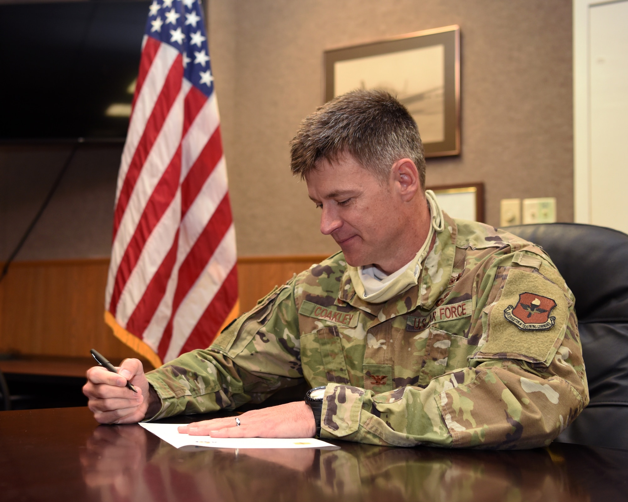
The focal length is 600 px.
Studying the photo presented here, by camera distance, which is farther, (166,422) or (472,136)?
(472,136)

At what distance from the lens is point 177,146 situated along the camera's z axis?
239 cm

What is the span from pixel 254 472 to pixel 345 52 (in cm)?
269

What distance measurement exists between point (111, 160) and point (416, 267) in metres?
2.43

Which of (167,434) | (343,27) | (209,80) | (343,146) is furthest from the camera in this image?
(343,27)

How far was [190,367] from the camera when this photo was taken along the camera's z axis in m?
1.33

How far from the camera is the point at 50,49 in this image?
2898mm

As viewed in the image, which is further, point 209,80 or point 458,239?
point 209,80

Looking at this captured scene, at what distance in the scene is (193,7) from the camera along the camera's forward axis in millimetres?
2568

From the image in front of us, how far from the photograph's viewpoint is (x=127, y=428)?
42.3 inches

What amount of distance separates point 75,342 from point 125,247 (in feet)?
3.67

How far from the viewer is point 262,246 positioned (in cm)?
329

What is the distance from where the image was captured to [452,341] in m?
1.21

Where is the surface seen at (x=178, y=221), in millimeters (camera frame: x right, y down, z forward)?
(-536, -118, 2381)

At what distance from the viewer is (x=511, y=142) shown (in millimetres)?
2709

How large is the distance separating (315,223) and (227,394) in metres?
1.84

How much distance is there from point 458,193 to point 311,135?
5.33 ft

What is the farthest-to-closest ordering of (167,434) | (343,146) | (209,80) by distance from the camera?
(209,80)
(343,146)
(167,434)

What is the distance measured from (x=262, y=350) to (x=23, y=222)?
2.55 meters

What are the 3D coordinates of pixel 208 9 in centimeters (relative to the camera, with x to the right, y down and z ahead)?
(-57, -130, 323)

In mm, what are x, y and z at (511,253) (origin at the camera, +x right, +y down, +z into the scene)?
(387, 4, 1179)

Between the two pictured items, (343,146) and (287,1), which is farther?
(287,1)

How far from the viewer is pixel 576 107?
2527mm
